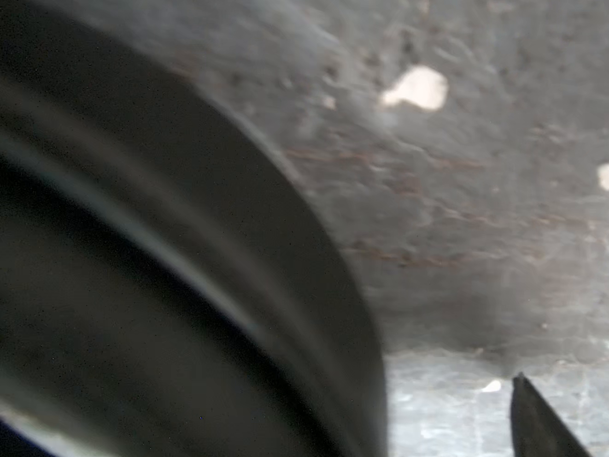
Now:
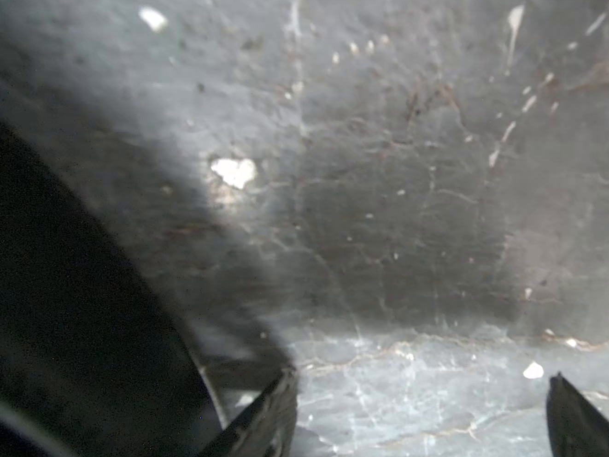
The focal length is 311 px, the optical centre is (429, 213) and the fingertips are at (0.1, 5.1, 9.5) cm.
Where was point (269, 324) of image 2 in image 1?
[555, 317]
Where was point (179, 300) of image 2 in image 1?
[502, 282]
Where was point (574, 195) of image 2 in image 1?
out of view
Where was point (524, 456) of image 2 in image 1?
out of view
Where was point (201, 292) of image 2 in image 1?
[524, 278]
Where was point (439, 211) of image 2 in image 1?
out of view
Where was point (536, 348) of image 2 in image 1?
out of view
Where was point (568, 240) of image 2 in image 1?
out of view
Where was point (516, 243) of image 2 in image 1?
out of view
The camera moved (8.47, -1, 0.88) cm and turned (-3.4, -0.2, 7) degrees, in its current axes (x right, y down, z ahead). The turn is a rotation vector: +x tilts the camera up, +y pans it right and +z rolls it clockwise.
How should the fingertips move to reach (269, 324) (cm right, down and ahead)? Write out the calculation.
Same point in image 1: (555, 317)
Lens distortion: small
Corrected for the turn = (555, 317) rotated by (3.4, 0.2, -7) degrees = (565, 281)
Parallax in x = 565 − 269 = 296 px
Pixels from centre = 565 − 429 = 136 px
Depth = (focal length × move right − pixels from centre × move ahead) ÷ parallax = (311 × 8.47 − 136 × 0.88) ÷ 296 = (2634.17 − 119.68) ÷ 296 = 2514.49 ÷ 296 = 8.5 cm
Right of the camera ≈ -4.4 cm
Down from the camera ≈ 2.8 cm
Offset = (right, down, depth) − fingertips = (-4.4, 2.8, 8.5) − (0.1, 5.1, 9.5) = (-4.5, -2.3, -1.0) cm
Between the fingers? no
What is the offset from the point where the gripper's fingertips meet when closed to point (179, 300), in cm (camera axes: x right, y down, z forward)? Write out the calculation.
Same point in image 1: (502, 282)
Lens distortion: small
Corrected for the turn = (502, 282) rotated by (3.4, 0.2, -7) degrees = (509, 254)
Parallax in x = 509 − 179 = 330 px
Pixels from centre = 509 − 429 = 80 px
Depth = (focal length × move right − pixels from centre × move ahead) ÷ parallax = (311 × 8.47 − 80 × 0.88) ÷ 330 = (2634.17 − 70.4) ÷ 330 = 2563.77 ÷ 330 = 7.8 cm
Right of the camera ≈ -6.3 cm
Down from the camera ≈ 2.0 cm
Offset = (right, down, depth) − fingertips = (-6.3, 2.0, 7.8) − (0.1, 5.1, 9.5) = (-6.4, -3.1, -1.7) cm
Between the fingers? no
